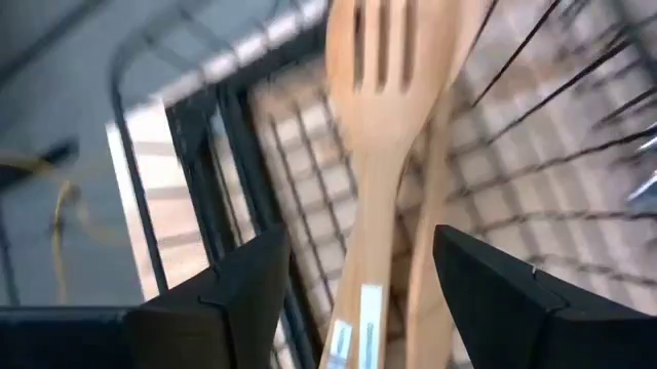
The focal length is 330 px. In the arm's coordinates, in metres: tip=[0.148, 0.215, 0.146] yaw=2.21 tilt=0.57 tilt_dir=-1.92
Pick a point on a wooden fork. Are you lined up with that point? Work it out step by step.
Wooden fork: pixel (375, 154)
Where the gripper would land: (406, 235)
Offset right in the picture: about -0.006 m
Offset up in the picture: about 0.042 m
Picture right, in the arm's axes = (cos(yaw), sin(yaw)) = (cos(2.21), sin(2.21)) = (-0.597, 0.803)
Picture up, in the arm's axes = (-sin(yaw), cos(yaw)) = (-0.803, -0.597)
Move = offset right * picture right + offset up * picture up = -0.006 * (-0.597, 0.803) + 0.042 * (-0.803, -0.597) = (-0.030, -0.030) m
New position = tip + move = (0.148, 0.215) + (-0.030, -0.030) = (0.118, 0.185) m
Distance to move = sqrt((-0.030)^2 + (-0.030)^2) = 0.042 m
Lined up (within 0.02 m)? 0.042 >= 0.02, so no
